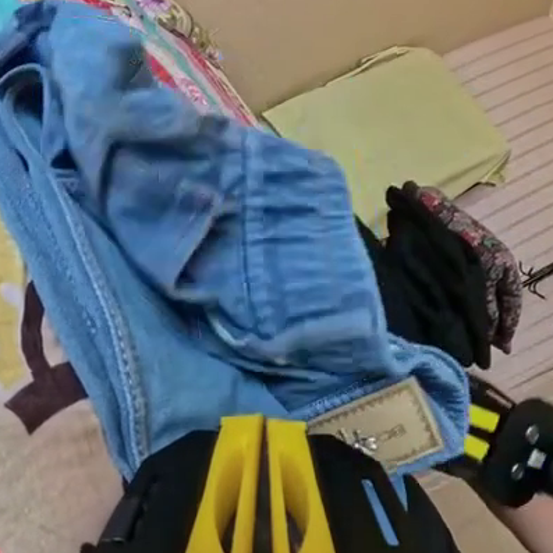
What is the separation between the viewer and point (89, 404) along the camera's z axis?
14.6cm

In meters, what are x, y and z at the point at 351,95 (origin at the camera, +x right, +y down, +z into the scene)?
(0.517, -1.329, 2.778)

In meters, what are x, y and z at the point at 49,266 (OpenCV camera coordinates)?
(-0.101, -0.011, 0.165)

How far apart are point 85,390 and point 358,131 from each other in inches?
112.30

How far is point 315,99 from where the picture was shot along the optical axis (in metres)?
2.822

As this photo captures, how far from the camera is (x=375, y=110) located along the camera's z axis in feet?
8.929

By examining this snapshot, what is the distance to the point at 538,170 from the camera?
2.774m

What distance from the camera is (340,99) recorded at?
9.142 ft

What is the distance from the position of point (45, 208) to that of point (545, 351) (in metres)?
3.368

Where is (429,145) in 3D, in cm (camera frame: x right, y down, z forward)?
(100.8, -94.8, 261.3)

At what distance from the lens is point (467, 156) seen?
258.0 centimetres

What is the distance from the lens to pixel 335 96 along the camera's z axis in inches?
110.14

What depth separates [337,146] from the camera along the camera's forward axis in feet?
8.992

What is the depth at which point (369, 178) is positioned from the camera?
2650mm
